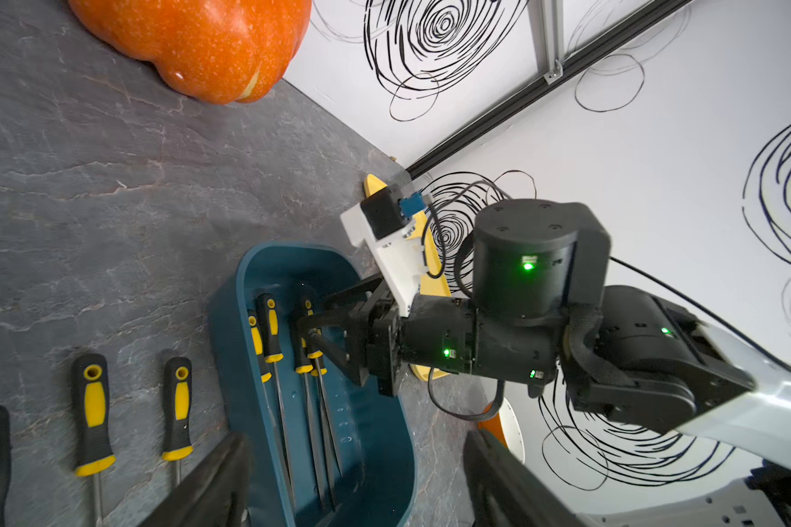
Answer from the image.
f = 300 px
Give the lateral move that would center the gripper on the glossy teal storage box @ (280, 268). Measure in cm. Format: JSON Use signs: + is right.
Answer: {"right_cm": -7.7}
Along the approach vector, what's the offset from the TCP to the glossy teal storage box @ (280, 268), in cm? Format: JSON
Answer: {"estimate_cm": 21.0}
